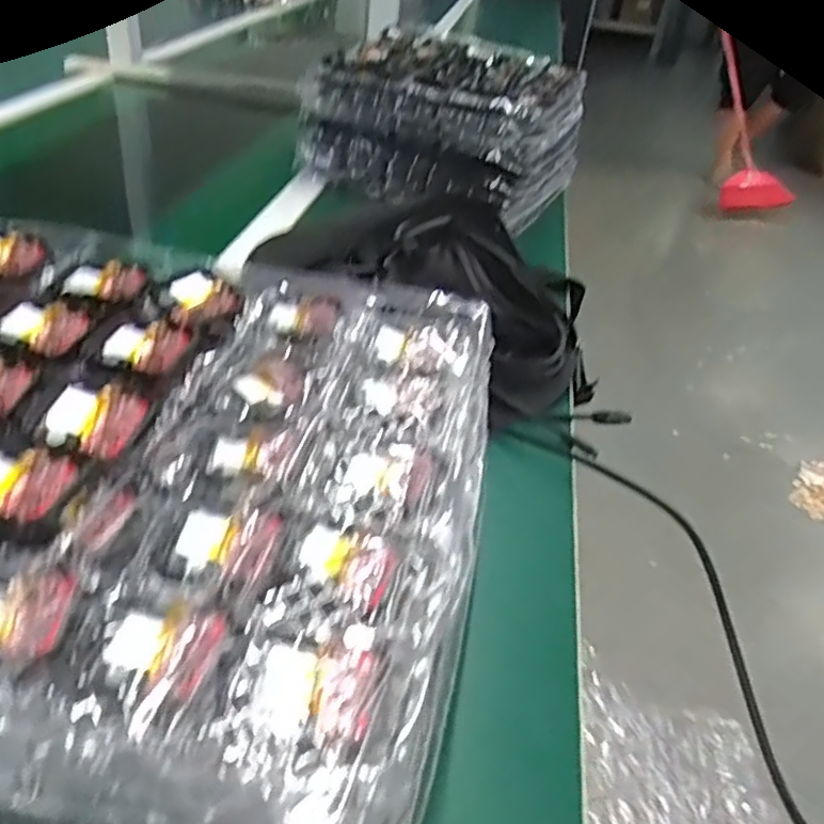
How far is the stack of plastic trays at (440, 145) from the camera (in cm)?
94.6
